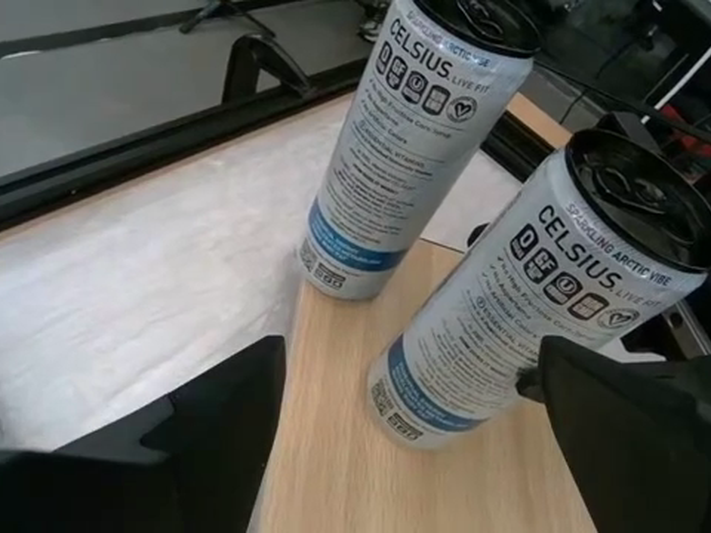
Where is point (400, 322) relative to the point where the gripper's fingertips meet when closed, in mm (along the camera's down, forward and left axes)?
(13, 172, -14)

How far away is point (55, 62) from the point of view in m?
1.53

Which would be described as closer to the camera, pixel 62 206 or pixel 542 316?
pixel 542 316

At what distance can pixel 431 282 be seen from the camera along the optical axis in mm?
311

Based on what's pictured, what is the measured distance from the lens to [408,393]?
0.668 ft

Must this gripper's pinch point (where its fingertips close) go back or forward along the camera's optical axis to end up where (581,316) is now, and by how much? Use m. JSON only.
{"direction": "forward", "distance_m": 0.027}

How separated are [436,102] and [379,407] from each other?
140mm

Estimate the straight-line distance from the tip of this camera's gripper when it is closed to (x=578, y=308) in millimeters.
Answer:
58

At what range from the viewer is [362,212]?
22.0 cm

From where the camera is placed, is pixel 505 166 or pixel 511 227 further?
pixel 505 166

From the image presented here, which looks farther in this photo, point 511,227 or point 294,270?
point 294,270

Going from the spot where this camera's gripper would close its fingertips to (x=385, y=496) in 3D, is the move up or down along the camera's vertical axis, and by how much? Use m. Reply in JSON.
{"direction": "down", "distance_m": 0.085}

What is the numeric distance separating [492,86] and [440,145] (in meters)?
0.03

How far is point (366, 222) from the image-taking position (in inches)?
8.78

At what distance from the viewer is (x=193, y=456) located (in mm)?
63

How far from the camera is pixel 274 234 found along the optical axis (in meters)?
0.34

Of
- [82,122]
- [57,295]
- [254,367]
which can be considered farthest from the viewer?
[82,122]

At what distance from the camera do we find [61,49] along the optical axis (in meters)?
1.58

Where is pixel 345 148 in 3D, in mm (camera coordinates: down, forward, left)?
(-52, 211, 4)

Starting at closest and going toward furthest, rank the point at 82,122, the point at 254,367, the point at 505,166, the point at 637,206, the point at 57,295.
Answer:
the point at 254,367 → the point at 637,206 → the point at 57,295 → the point at 505,166 → the point at 82,122

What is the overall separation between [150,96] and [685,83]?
4.913 feet

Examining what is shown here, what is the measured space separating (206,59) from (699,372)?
1969 mm

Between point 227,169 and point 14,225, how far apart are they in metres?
0.14

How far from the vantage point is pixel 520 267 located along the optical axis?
0.14 meters

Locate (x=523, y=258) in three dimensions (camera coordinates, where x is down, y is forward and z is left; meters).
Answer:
(-0.002, 0.140, -0.050)

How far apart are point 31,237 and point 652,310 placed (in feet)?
1.00

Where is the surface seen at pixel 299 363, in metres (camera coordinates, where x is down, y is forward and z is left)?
(0.049, 0.242, 0.028)
